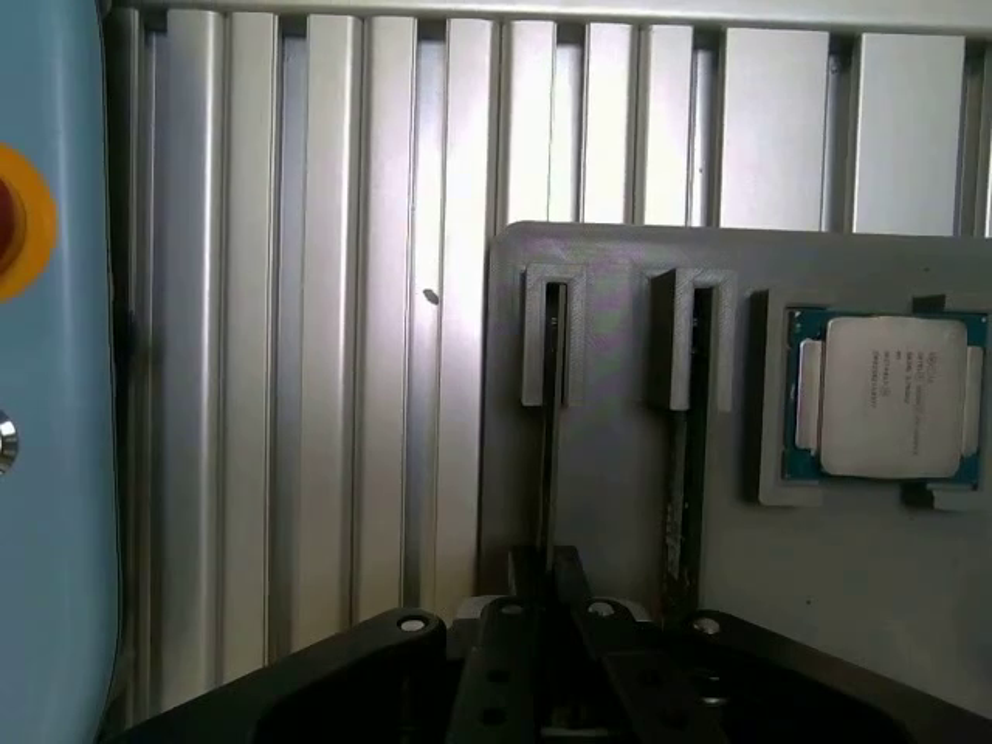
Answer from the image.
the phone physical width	Can't see any phone
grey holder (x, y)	(613, 495)
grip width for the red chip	No red chip in this image
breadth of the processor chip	5.1 centimetres
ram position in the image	(547, 465)
